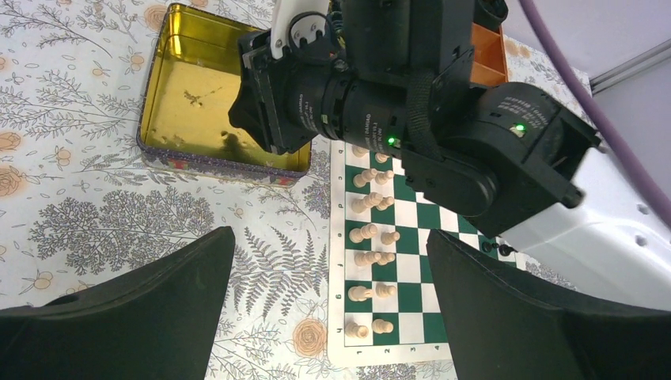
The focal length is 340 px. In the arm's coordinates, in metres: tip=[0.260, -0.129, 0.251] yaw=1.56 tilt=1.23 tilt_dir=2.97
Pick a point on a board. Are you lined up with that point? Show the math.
Board: pixel (415, 343)
Going straight down, the gripper lands at: (241, 277)
Offset right in the image ≈ 0.218 m
Offset up in the image ≈ -0.074 m
Image right, in the arm's axes = (cos(yaw), sin(yaw)) = (cos(1.56), sin(1.56)) = (0.011, 1.000)
Image up, in the arm's axes = (-sin(yaw), cos(yaw)) = (-1.000, 0.011)
Move = offset right × image right + offset up × image up = 0.218 × (0.011, 1.000) + (-0.074) × (-1.000, 0.011) = (0.076, 0.217) m
New position = tip + move = (0.260, -0.129) + (0.076, 0.217) = (0.336, 0.088) m
Distance to move = √(0.076² + 0.217²) = 0.230 m
Lined up (within 0.02 m)? 0.230 ≥ 0.02, so no
